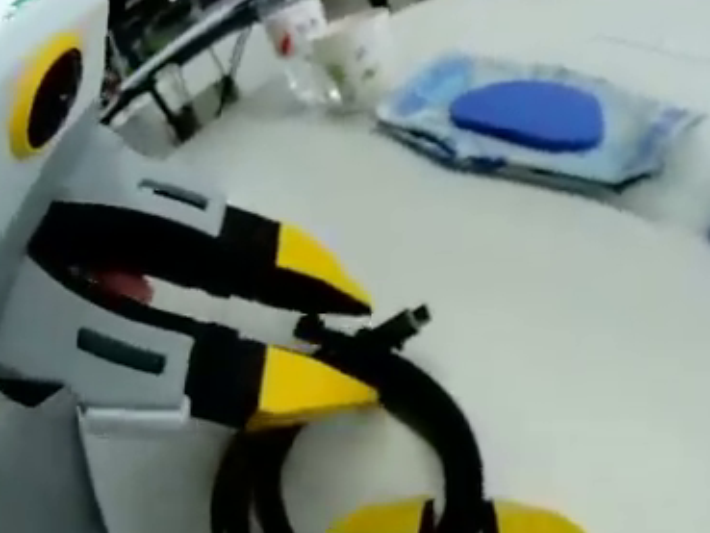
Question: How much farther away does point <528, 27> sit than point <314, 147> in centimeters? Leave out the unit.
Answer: 5.7

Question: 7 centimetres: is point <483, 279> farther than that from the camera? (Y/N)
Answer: Y

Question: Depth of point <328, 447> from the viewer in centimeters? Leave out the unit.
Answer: 14.7

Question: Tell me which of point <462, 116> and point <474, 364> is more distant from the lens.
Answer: point <462, 116>

